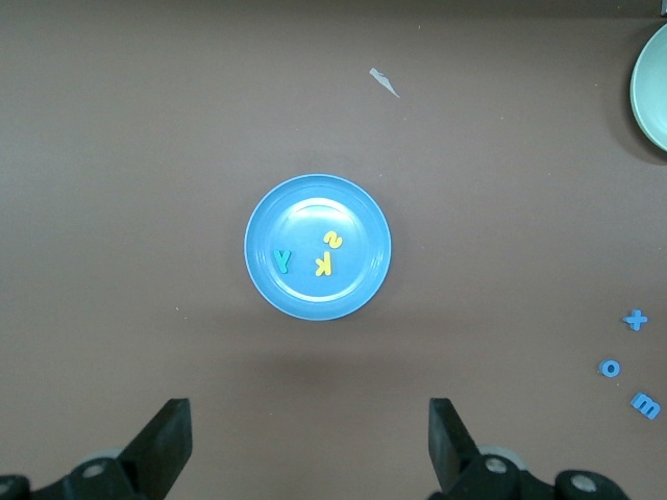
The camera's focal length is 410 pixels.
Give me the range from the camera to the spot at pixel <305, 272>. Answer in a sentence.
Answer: The spot at pixel <305, 272> has a depth from the camera of 563 millimeters.
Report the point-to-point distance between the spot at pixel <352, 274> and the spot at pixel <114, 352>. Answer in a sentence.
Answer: The straight-line distance between the spot at pixel <352, 274> and the spot at pixel <114, 352> is 361 millimeters.
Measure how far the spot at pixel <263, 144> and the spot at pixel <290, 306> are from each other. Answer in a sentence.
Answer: Between the spot at pixel <263, 144> and the spot at pixel <290, 306>, the distance is 228 millimeters.
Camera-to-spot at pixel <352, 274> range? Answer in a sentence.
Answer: In this image, the depth of the spot at pixel <352, 274> is roughly 562 millimeters.
